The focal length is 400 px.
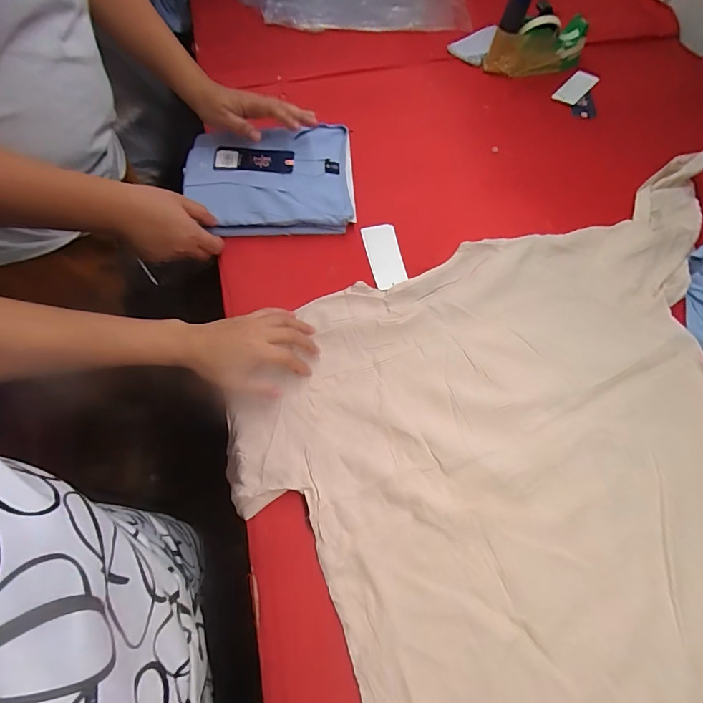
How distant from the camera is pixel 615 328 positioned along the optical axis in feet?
1.76

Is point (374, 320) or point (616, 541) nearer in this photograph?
point (616, 541)

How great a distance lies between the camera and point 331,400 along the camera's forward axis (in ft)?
1.61

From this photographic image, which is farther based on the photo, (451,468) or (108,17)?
(108,17)

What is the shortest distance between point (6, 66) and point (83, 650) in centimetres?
57.7

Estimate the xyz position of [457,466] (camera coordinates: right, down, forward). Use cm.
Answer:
(11.7, 12.7, 44.6)

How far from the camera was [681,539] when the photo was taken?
41.6 cm

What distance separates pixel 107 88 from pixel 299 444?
54.0 centimetres

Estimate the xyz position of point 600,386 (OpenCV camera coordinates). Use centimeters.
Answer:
(30.6, 4.3, 49.6)

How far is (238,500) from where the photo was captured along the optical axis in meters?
0.44

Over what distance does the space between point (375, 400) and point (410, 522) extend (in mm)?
140

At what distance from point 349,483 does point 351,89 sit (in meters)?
0.76

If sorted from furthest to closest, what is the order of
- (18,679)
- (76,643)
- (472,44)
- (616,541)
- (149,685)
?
(472,44)
(616,541)
(149,685)
(76,643)
(18,679)

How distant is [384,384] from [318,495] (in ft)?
0.50

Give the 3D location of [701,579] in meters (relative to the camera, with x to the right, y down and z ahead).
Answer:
(0.346, 0.225, 0.399)

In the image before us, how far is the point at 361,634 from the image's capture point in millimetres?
377

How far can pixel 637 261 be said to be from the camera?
1.878ft

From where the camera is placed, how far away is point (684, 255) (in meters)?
0.57

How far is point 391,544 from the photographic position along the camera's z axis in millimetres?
412

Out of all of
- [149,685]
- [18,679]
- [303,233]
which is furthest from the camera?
[303,233]

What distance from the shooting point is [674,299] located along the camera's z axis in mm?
546

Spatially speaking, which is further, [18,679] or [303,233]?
[303,233]

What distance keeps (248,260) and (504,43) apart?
0.68m
